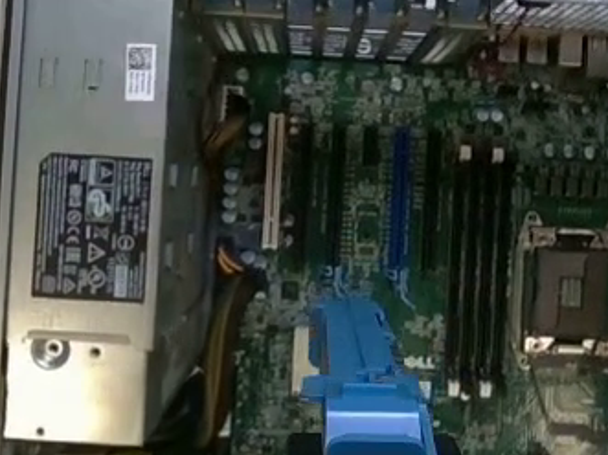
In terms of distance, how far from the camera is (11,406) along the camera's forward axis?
331mm

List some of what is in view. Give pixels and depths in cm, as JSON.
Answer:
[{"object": "motherboard", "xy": [465, 226], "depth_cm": 47.2}]

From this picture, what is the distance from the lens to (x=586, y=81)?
0.467 meters

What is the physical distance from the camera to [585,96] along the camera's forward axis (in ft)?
1.534

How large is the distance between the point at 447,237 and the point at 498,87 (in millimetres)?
103

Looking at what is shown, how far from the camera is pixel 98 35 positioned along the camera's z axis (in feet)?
1.048

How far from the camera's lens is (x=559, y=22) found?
1.260 ft

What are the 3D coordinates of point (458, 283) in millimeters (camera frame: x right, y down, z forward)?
(101, 36, 473)

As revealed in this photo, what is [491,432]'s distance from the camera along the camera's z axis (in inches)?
18.91

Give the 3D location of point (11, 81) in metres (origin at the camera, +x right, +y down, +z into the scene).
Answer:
(-0.130, -0.065, 0.319)

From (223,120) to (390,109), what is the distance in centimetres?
12.2

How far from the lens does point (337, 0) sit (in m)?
0.346

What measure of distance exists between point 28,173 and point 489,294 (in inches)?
11.60

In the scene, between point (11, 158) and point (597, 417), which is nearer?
point (11, 158)

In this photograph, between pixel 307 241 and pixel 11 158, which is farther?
pixel 307 241

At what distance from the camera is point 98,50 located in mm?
320

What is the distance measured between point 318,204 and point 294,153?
37mm
